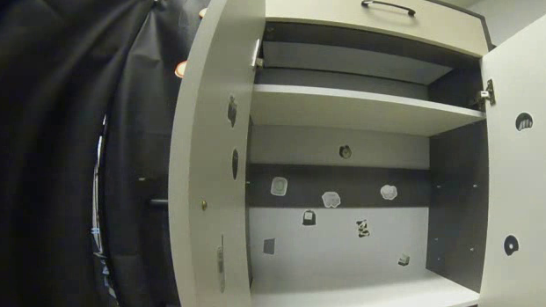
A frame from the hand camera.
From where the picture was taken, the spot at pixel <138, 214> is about 28.2 inches away.
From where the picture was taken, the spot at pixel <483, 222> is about 16.9 inches away.
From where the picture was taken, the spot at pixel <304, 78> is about 29.3 inches away.
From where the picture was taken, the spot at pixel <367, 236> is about 26.6 inches away.
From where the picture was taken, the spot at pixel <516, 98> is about 14.0 inches away.
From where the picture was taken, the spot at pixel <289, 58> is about 26.4 inches away.
